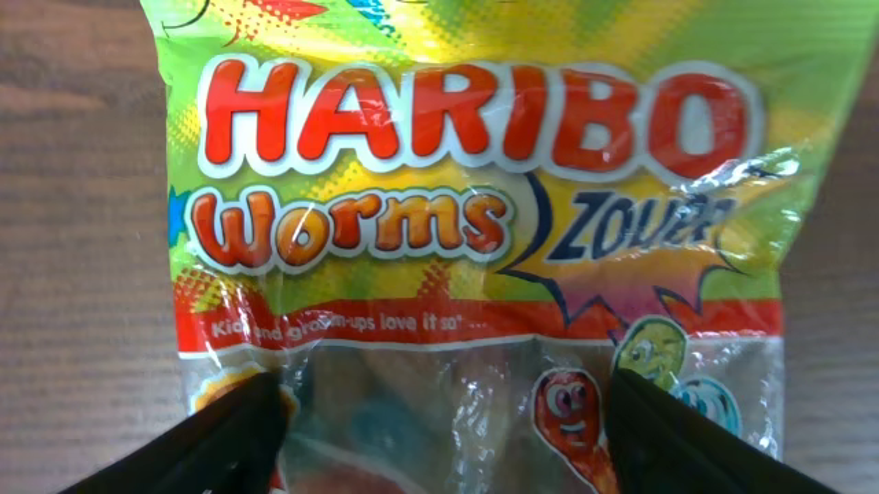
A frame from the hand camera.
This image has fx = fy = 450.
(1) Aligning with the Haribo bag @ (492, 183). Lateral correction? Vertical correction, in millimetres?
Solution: Move the gripper 11 mm to the right and 45 mm up.
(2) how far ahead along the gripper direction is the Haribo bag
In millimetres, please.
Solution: Still 14 mm.
